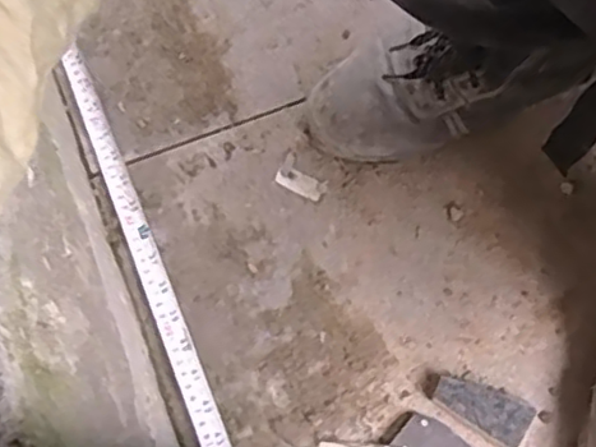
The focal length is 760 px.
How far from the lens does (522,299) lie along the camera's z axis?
63.4 centimetres

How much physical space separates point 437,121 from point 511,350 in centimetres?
19.9

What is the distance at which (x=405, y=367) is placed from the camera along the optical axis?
620 mm

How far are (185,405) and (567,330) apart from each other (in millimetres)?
317

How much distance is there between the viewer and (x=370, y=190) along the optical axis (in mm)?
662

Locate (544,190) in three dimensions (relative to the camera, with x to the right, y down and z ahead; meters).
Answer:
(0.221, -0.030, 0.663)

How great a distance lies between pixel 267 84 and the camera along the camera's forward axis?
697 mm

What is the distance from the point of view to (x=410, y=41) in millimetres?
640

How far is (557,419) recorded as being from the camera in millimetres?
603

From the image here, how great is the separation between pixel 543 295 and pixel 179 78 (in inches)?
14.80

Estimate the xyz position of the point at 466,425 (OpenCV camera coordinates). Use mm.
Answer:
(137, 160, 607)

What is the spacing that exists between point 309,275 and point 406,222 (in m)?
0.096

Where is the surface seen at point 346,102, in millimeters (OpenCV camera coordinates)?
(42, -100, 618)

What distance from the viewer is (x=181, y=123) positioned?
686 mm

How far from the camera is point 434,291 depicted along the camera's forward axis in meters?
0.637

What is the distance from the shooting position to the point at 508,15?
1.642 ft
